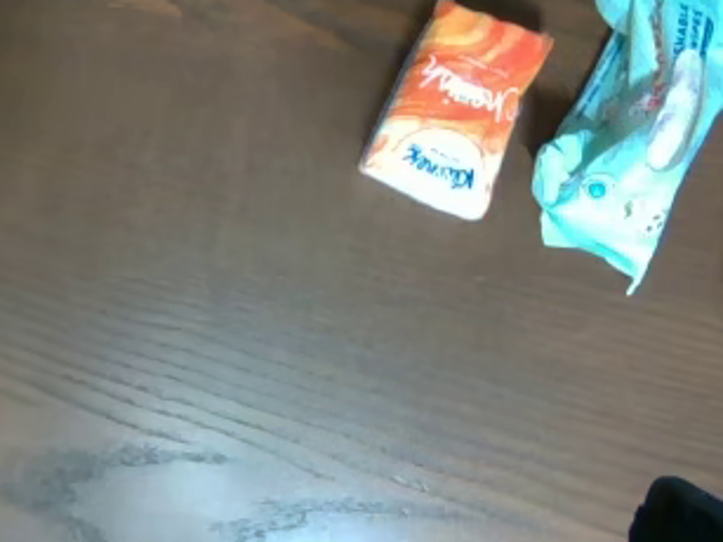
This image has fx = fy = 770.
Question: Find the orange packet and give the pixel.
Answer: (x=455, y=104)

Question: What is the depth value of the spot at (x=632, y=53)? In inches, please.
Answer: Roughly 11.6 inches

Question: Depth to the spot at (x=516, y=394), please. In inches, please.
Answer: Roughly 13.0 inches

